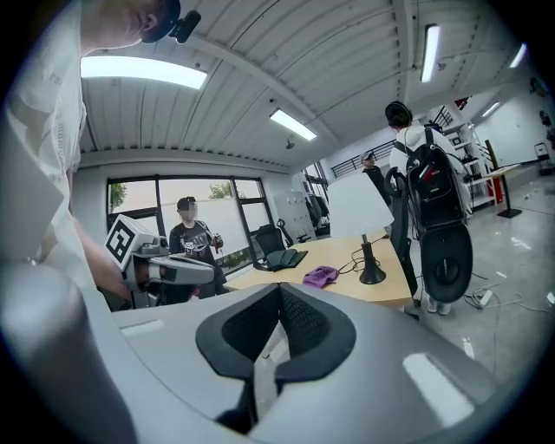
Q: Distance, point 214,229 to point 289,135? Report lengths in cm. No need to be exact.
A: about 266 centimetres
Q: How far off is point 218,118 from whoever took this picture? Report lengths in cm. No need to be exact.
A: about 167 centimetres
Q: Check which of point 302,159 and point 337,283 is farther from the camera.
A: point 302,159
Q: What's the distance from my viewpoint to point 289,135? Report lengths in cm. No need to be exact.
A: about 273 centimetres
Q: What's the distance from my viewpoint to point 214,229? Report lengths in cm. No need to be exact.
A: about 259 centimetres
Q: Taking depth into account, what's the distance between point 287,172 and point 192,195? Report lengths in cm. No need to be exact.
A: about 311 centimetres
